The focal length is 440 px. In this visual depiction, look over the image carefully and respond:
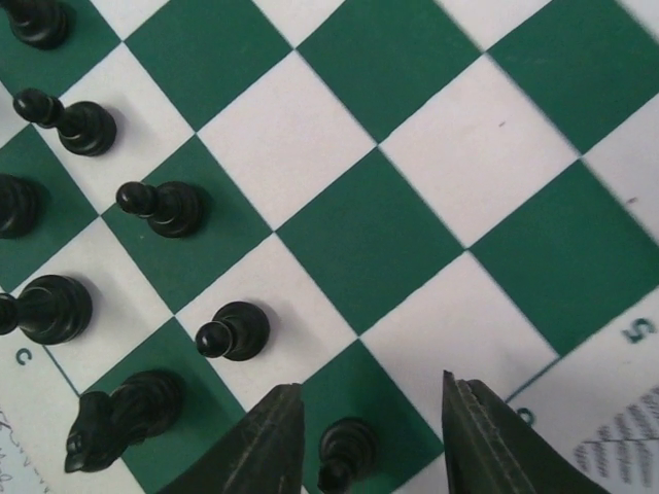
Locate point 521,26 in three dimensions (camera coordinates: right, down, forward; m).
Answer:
(0.052, -0.059, 0.114)

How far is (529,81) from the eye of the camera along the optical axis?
0.369ft

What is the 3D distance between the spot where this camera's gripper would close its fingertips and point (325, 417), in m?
0.029

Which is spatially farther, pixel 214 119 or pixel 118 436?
pixel 214 119

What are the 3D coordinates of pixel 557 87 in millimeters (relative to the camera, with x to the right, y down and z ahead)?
(60, -42, 111)

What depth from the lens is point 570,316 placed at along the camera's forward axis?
10.7 centimetres

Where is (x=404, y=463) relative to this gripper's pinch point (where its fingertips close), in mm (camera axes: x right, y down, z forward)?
(8, 22, 19)

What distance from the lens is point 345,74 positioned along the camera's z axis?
0.405 feet

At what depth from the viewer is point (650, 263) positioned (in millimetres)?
104

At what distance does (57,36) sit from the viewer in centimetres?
13.9

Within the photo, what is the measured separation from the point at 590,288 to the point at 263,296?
87 mm

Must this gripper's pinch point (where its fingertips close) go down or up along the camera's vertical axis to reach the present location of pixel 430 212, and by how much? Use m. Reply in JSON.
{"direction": "up", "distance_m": 0.044}

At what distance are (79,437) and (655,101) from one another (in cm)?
15.9

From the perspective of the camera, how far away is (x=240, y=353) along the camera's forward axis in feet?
0.386

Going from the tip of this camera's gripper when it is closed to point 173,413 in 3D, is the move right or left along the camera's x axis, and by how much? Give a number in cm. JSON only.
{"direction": "left", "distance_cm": 5.3}

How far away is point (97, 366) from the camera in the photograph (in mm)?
133

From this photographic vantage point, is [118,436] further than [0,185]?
No

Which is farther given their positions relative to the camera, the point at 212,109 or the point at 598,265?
the point at 212,109

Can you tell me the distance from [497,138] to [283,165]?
59mm

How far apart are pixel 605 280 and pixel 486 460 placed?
0.064 metres

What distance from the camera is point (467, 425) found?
0.256ft

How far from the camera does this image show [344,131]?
0.122 metres

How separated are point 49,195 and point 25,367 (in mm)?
51

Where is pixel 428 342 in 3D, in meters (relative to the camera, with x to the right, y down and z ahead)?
(0.026, 0.025, 0.114)

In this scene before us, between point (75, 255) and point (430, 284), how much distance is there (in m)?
0.103
